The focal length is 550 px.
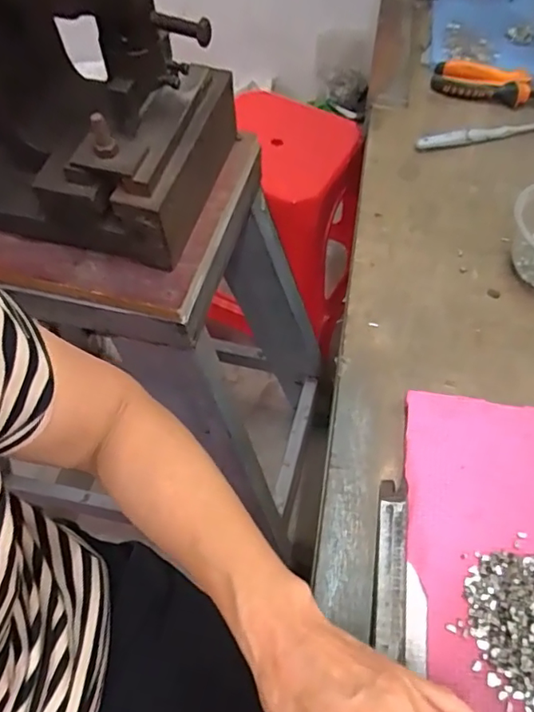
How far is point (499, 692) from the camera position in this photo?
304 millimetres

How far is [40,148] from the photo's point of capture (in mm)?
590

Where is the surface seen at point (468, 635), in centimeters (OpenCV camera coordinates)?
(13.3, 18.4, 32.5)

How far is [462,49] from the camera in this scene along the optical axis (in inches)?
28.87

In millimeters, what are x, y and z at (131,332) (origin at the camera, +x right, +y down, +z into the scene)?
(-144, -21, 617)

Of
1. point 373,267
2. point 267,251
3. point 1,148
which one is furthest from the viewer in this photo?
point 267,251

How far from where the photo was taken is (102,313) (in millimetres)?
600

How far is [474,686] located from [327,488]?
0.17 meters

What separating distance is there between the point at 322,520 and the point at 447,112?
20.96 inches

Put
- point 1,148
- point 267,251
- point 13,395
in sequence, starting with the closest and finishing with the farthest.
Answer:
point 13,395 < point 1,148 < point 267,251

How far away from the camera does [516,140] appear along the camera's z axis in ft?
2.14

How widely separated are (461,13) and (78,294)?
0.64m

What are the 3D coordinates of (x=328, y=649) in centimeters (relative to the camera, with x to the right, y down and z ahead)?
(3.3, 16.0, 27.6)

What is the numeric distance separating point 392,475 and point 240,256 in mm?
550

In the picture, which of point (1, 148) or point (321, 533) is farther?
point (1, 148)

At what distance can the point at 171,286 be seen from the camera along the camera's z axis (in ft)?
1.92

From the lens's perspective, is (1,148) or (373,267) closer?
(373,267)

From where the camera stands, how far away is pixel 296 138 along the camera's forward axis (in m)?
1.09

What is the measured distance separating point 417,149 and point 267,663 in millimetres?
560

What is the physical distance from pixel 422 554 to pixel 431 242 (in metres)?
0.33

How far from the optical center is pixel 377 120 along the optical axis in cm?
67.1

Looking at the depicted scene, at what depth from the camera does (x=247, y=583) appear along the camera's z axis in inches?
12.11

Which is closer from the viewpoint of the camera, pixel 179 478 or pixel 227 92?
pixel 179 478
